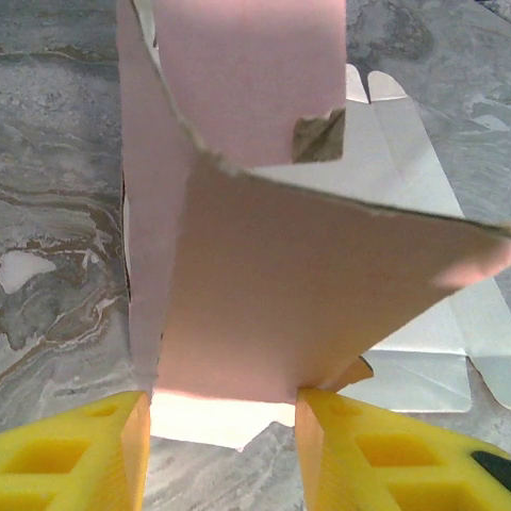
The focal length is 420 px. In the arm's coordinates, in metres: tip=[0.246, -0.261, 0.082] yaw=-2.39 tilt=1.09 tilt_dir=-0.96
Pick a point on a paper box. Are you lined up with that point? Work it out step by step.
Paper box: pixel (267, 277)
Where the gripper would land if it went straight down: (173, 464)
Gap right in the image ≈ -0.005 m, ignoring height (the point only appears right of the landing spot because of the viewpoint)
Gap up in the image ≈ 0.006 m
Image right, in the arm's axes = (cos(yaw), sin(yaw)) = (cos(-2.39), sin(-2.39)) = (-0.731, -0.683)
Image up, in the arm's axes = (-sin(yaw), cos(yaw)) = (0.683, -0.731)
Move = gap right × image right + gap up × image up = -0.005 × (-0.731, -0.683) + 0.006 × (0.683, -0.731) = (0.008, -0.001) m
Goal = tip + move = (0.246, -0.261) + (0.008, -0.001) = (0.254, -0.262) m
Length of the move = √(0.008² + (-0.001)²) = 0.008 m
Lined up (within 0.02 m)? 0.008 < 0.02, so yes
